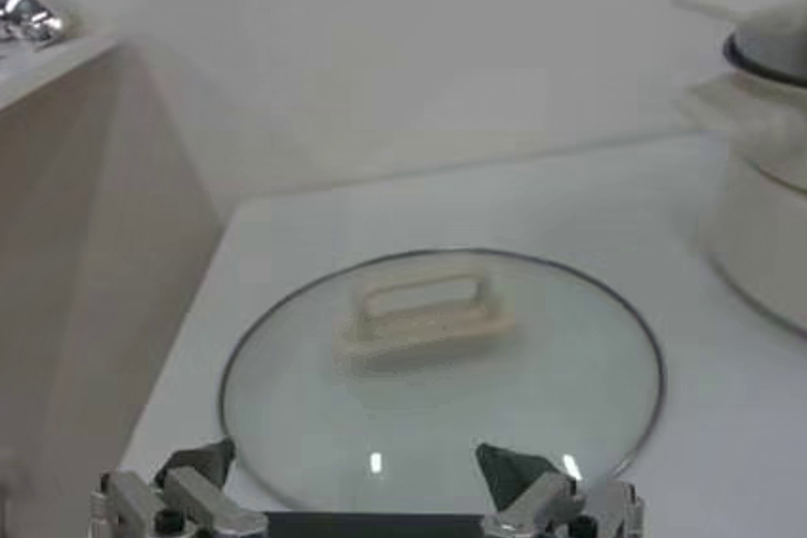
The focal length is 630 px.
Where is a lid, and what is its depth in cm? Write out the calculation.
Pixel: (439, 351)
Opposite edges: (224, 381), (662, 381)
Size in pixels = 662 - 224 = 438 px
Actual size ~ 27.4 cm
Distance from the camera = focal length * actual size / size in pixels = 630 * 27.4 / 438 = 39.4 cm
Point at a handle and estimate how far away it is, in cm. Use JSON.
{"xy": [775, 0], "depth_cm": 28.9}
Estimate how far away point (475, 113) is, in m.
0.64
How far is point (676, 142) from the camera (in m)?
0.62
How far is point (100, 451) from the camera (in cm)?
94.1
